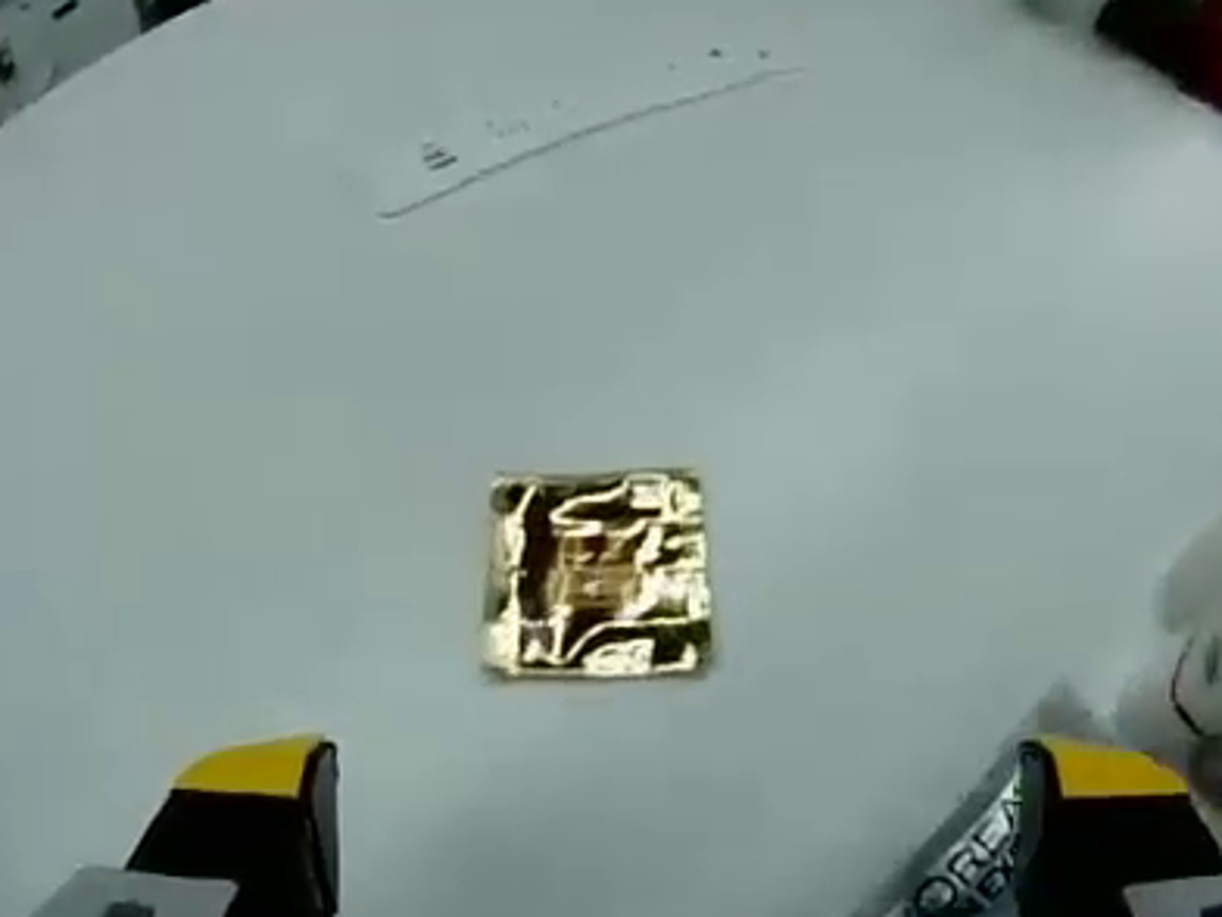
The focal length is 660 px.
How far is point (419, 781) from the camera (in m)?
0.149
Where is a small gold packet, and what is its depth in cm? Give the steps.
Location: (596, 591)
Edge pixels: (490, 573), (706, 573)
Size in the image = 706 - 490 = 216 px
Physical size ≈ 6.2 cm
Depth = focal length · physical size / size in the image = 660 · 6.2 / 216 = 18.9 cm
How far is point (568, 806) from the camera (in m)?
0.151
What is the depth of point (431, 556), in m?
0.184
